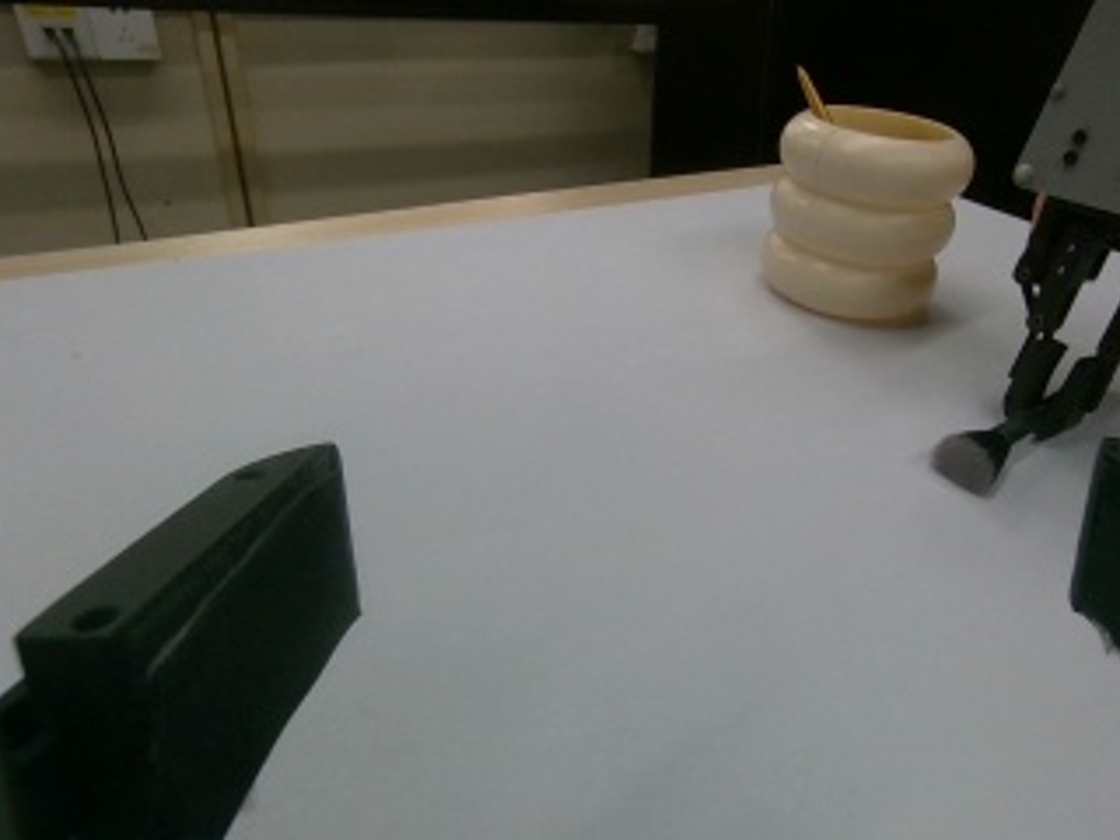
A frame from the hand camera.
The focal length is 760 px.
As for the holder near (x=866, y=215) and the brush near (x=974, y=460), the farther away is the holder.
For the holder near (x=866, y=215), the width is 9.5 cm.
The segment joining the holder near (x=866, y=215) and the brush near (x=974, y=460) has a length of 15.4 cm.
